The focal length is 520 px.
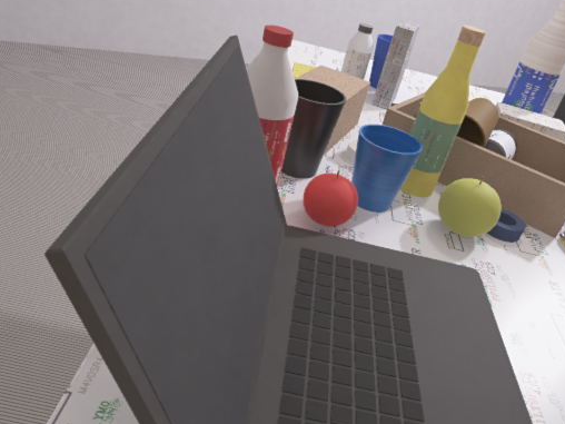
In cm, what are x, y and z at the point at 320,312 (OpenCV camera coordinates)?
(3.6, 9.1, 47.0)

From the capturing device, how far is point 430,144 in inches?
27.04

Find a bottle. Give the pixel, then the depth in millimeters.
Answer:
(358, 52), 1064 millimeters

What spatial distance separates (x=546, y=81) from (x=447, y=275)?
560 millimetres

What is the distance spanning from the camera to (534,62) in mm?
914

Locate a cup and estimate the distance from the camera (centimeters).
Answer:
(382, 165), 62.2 centimeters

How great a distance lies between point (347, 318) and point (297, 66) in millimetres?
657

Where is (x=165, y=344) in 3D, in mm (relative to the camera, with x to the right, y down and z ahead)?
(-57, 64, 253)

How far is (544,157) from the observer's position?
859 millimetres

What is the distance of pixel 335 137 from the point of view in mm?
801

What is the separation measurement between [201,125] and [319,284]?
0.722ft

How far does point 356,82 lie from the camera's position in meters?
0.856

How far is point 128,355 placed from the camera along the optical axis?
0.221 metres

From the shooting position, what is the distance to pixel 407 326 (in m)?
0.476

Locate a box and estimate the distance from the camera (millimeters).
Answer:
(395,63), 973 millimeters

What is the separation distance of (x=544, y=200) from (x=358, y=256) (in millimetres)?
324

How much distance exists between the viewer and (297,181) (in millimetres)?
693
